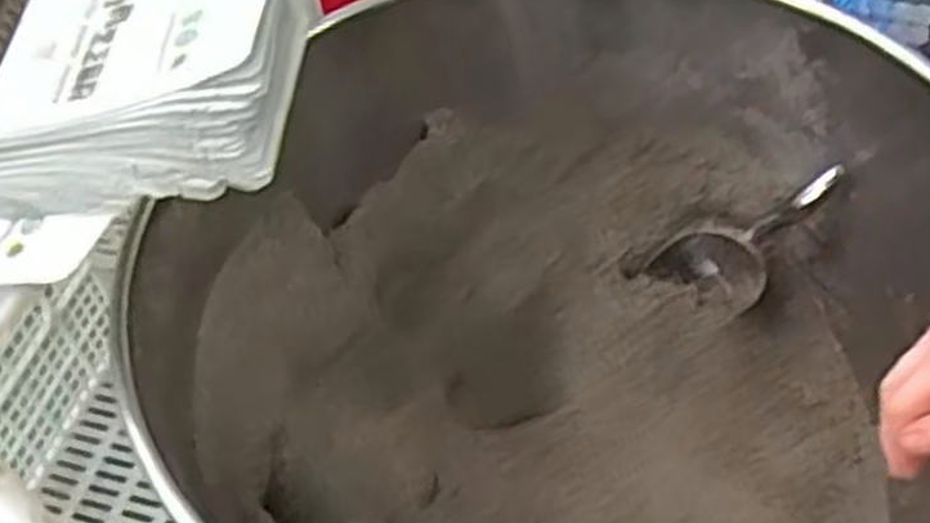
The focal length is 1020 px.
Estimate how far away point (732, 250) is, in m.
0.768
